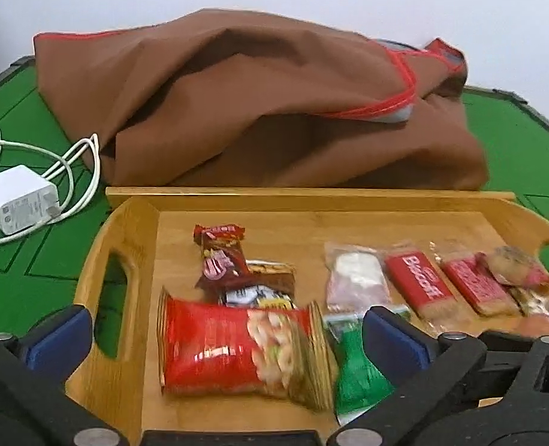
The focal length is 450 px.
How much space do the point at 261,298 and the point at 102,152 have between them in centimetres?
18.5

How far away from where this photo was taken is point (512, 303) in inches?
11.49

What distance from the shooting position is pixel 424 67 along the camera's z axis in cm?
48.5

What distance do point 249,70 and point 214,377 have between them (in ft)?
0.812

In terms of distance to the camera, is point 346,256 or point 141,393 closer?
point 141,393

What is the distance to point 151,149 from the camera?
332 millimetres

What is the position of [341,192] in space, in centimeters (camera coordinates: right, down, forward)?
(5.6, -2.5, 37.0)

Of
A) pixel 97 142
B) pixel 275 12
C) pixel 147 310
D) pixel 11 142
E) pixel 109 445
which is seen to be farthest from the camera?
pixel 275 12

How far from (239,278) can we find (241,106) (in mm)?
133

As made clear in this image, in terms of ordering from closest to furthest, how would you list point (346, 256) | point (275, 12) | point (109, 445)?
point (109, 445) < point (346, 256) < point (275, 12)

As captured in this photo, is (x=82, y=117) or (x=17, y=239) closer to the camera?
(x=17, y=239)

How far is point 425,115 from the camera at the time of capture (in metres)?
0.377

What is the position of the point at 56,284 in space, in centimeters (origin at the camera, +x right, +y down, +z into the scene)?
(-14.9, 4.4, 28.1)

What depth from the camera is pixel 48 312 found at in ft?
0.853

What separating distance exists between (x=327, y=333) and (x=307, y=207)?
0.143m

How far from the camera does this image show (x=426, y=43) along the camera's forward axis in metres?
0.777

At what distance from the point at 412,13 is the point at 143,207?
66.6cm

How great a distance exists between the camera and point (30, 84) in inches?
24.04

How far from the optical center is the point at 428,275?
30.0cm

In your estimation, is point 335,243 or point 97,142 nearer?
point 335,243

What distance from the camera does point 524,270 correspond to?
290 mm

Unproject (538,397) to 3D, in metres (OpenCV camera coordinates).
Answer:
(0.049, 0.032, 0.067)

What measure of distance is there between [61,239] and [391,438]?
318 millimetres
